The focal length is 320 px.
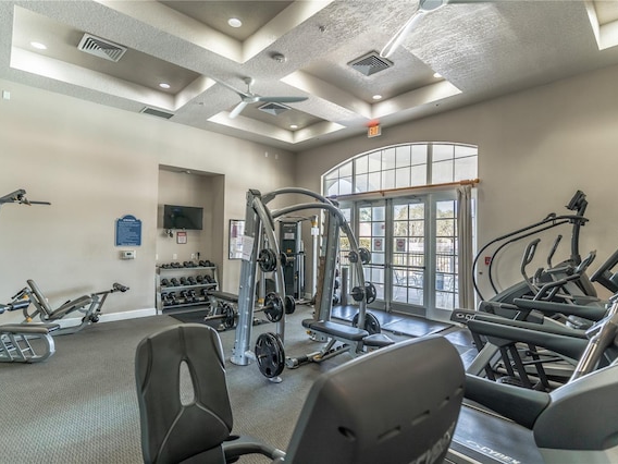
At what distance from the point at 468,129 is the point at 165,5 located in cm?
469

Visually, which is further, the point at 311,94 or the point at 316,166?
the point at 316,166

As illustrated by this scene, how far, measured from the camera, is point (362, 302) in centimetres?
408

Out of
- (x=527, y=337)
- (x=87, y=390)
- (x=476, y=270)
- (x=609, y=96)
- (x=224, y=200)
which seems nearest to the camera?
(x=527, y=337)

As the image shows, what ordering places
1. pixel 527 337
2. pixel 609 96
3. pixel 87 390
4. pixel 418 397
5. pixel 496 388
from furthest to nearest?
pixel 609 96 > pixel 87 390 > pixel 527 337 > pixel 496 388 > pixel 418 397

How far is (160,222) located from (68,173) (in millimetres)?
1929

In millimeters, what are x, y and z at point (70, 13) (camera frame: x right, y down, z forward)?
(-2362, -2161, 3224)

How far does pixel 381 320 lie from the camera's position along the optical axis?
5.86 m

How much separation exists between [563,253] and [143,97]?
6.90m

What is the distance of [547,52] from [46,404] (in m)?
6.37

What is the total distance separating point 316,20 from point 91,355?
466 cm

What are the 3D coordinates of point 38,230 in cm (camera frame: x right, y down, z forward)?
(-416, -3, 502)

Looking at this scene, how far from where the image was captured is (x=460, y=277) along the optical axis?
5.36 m

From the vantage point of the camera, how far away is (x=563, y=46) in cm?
372

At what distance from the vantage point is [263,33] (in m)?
3.78

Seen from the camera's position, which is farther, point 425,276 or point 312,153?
point 312,153

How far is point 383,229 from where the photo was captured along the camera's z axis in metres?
6.78

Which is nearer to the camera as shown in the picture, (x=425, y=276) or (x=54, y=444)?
(x=54, y=444)

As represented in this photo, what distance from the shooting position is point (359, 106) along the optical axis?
580 centimetres

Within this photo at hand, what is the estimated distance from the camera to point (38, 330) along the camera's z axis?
148 inches

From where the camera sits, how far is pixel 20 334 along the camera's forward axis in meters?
3.77

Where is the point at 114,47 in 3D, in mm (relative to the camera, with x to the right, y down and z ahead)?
(-2473, -2353, 4150)

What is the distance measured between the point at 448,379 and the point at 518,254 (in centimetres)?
514
